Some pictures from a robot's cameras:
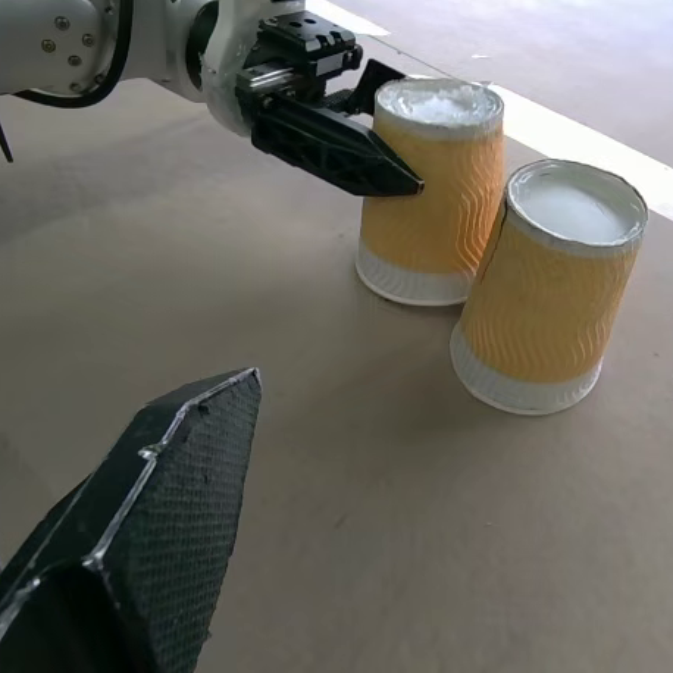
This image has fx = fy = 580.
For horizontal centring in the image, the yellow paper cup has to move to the left.
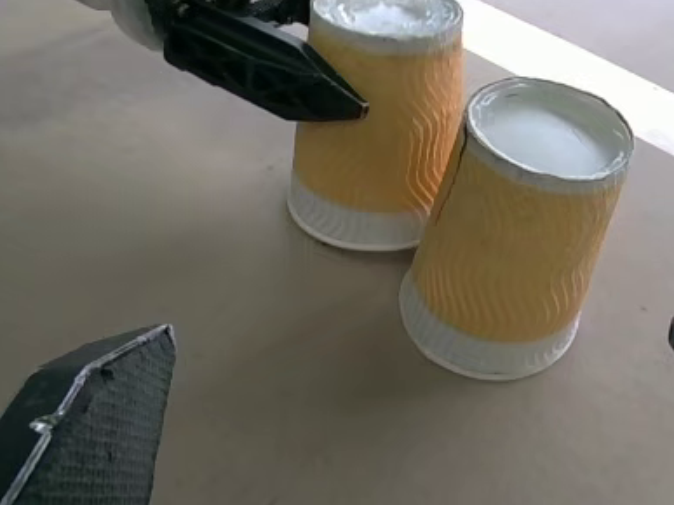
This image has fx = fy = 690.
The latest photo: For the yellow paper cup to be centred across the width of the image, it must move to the left.
